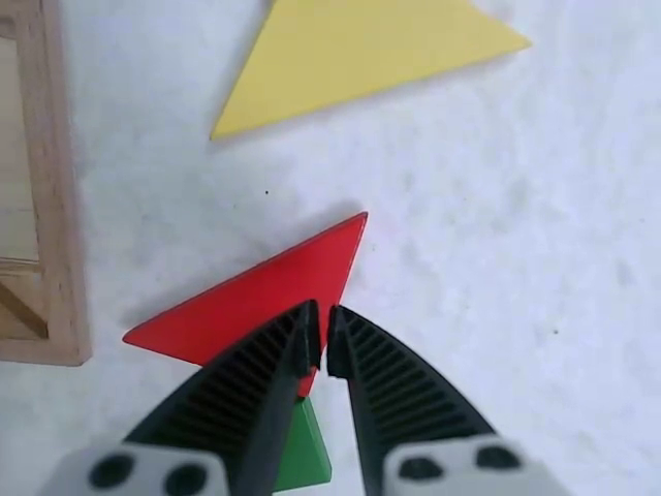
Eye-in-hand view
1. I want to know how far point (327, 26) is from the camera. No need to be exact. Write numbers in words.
thirteen centimetres
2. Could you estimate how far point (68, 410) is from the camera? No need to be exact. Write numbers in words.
eighteen centimetres
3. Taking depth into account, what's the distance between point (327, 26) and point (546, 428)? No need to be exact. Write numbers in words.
sixteen centimetres
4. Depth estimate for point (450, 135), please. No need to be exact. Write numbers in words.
fourteen centimetres
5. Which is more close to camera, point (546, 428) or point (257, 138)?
point (257, 138)
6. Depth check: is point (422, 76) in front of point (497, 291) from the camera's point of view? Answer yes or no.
yes
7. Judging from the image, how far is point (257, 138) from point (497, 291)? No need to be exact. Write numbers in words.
nine centimetres
